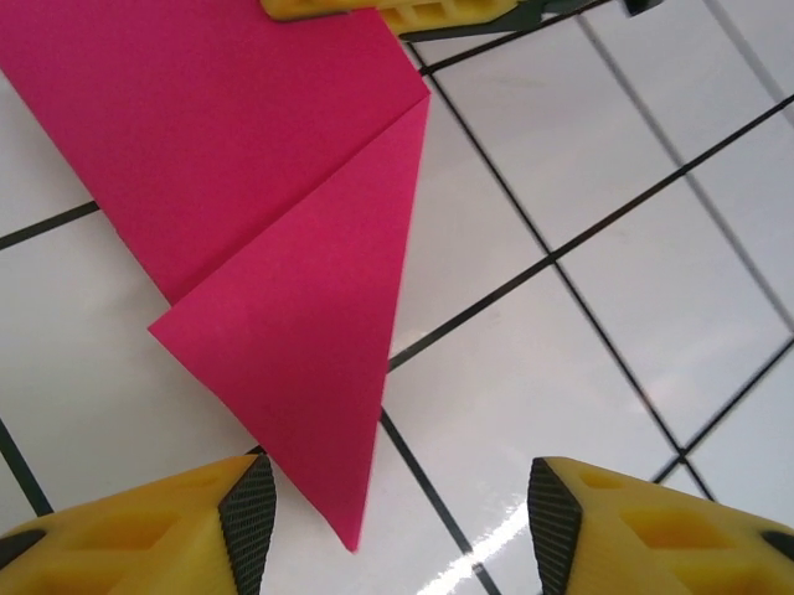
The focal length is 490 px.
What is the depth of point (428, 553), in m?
0.168
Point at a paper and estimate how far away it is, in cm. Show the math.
Pixel: (243, 145)
Endpoints: (158, 286), (420, 135)
Span in the image = √((420 − 158)² + (286 − 135)²) = 302 px
Physical span ≈ 7.7 cm
Distance from the camera = focal length × physical span ÷ span in the image = 490 × 7.7 ÷ 302 = 12.5 cm
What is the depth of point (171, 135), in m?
0.126
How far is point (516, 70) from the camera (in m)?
0.233
